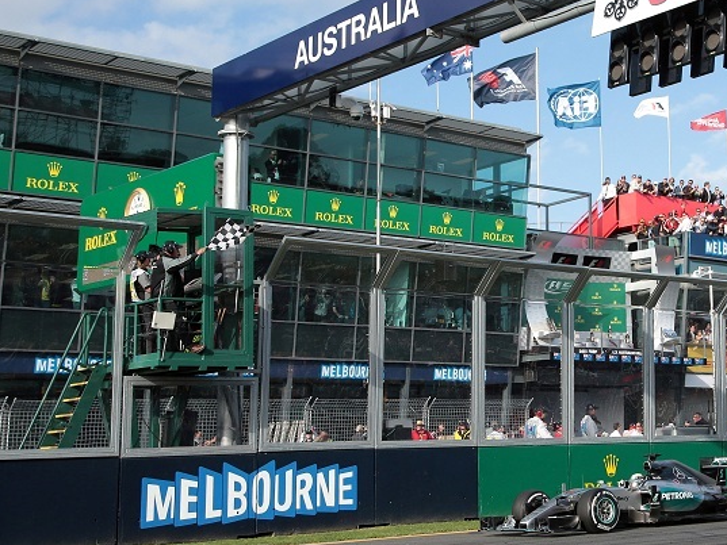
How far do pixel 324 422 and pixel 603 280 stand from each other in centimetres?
582

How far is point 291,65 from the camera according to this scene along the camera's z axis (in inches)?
737

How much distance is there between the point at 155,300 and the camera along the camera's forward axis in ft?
48.7

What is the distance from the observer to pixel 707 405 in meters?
20.8

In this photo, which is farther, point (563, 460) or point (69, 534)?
point (563, 460)

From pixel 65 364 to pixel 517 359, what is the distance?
7.33m

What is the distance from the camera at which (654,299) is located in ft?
65.2

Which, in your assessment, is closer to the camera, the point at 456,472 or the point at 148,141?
the point at 456,472

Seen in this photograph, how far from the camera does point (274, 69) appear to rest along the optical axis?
62.4ft

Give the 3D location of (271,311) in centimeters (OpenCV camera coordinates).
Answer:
(-129, 55, 1626)

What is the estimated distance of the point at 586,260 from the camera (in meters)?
35.2

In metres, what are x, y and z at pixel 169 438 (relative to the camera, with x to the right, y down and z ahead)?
(-2.56, 2.20, 15.38)

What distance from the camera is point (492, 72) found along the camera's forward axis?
32.9 meters

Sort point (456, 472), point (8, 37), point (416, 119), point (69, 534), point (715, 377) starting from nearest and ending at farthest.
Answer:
point (69, 534)
point (456, 472)
point (715, 377)
point (8, 37)
point (416, 119)

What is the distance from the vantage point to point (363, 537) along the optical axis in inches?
616

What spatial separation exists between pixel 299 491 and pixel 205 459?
1509mm

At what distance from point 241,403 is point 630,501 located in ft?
18.3

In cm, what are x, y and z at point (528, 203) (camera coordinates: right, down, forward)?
(541, -226, 3781)

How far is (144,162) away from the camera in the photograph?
3065 cm

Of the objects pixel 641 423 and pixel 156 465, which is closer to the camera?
pixel 156 465

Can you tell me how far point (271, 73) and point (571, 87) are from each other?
66.2ft

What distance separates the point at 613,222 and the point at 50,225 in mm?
31029

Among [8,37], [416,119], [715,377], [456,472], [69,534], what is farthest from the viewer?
[416,119]
